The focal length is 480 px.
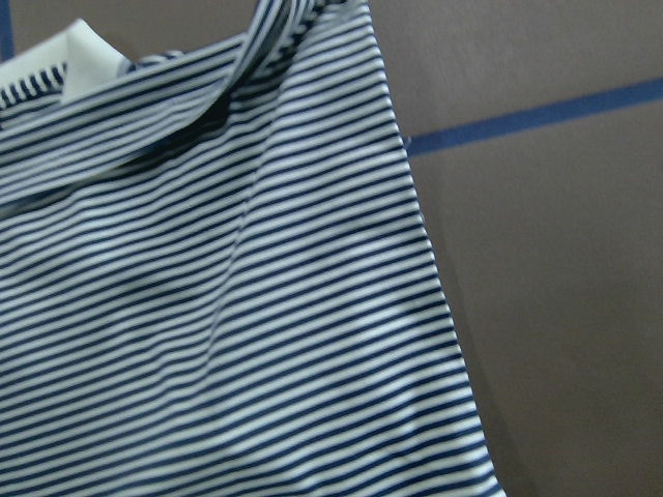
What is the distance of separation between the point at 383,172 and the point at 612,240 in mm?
106

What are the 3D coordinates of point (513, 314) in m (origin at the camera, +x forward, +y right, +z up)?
(0.216, 0.081, -0.030)

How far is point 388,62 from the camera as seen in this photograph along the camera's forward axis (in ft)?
0.782

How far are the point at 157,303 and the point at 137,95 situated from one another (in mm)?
110

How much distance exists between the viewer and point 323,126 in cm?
23.0

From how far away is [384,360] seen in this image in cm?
21.4

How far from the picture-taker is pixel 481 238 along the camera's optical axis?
8.73 inches

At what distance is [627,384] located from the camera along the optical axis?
0.205 meters

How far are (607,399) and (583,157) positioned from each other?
0.350 ft

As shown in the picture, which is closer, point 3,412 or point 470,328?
point 470,328

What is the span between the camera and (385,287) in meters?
0.220

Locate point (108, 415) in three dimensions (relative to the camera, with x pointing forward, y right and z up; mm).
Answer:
(238, -112, -84)

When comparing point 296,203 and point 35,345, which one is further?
point 35,345

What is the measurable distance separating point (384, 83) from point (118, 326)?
178mm

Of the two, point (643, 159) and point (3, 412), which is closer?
point (643, 159)

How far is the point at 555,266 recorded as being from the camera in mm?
215

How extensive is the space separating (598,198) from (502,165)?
44mm

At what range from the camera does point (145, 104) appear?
0.829 ft

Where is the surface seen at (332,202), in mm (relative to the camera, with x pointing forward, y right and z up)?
(222, 0, 21)

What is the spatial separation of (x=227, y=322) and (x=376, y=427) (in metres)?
0.083

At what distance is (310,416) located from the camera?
8.41 inches
